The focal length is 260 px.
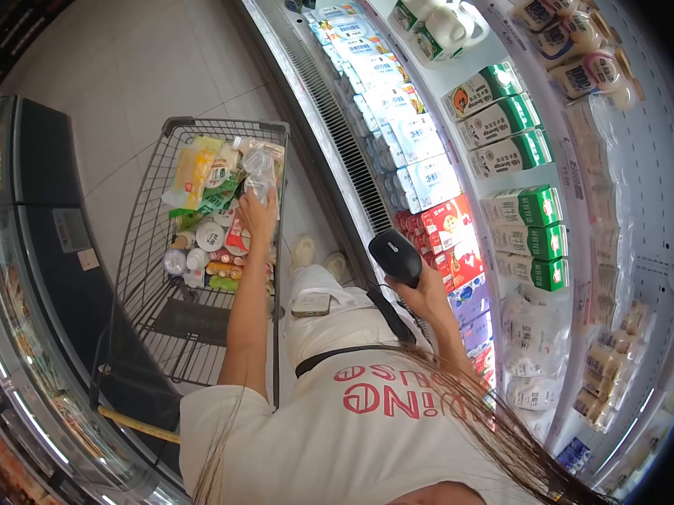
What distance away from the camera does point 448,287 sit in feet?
2.397

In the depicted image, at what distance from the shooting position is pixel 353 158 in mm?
902

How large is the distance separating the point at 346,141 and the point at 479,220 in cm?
53.6

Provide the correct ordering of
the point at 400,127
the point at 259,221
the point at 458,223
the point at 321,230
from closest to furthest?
the point at 259,221, the point at 400,127, the point at 458,223, the point at 321,230

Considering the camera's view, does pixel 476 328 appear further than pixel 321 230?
No

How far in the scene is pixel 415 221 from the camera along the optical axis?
0.738m

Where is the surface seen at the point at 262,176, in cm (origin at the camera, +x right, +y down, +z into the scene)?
(-19.4, -19.9, 63.9)

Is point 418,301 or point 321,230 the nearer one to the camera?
point 418,301

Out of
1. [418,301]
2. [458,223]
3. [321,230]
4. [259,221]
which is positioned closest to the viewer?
[418,301]

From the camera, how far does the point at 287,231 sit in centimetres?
136.2

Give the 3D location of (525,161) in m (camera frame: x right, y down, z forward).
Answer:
(0.392, -0.185, 0.405)

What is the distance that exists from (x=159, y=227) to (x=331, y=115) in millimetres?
702

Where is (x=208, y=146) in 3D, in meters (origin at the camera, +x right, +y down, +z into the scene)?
(-0.374, -0.317, 0.653)

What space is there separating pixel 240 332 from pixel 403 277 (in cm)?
28.0

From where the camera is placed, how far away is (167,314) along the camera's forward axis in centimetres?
64.5

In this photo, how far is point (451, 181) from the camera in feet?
2.240

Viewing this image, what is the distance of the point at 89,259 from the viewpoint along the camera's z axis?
0.969 m

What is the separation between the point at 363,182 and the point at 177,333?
80.4 cm

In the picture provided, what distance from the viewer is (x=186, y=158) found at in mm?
658

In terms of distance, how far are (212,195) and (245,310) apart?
0.418 metres

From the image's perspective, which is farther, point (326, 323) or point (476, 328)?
point (476, 328)

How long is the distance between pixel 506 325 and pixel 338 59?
993 mm

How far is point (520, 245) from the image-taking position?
1.686 feet
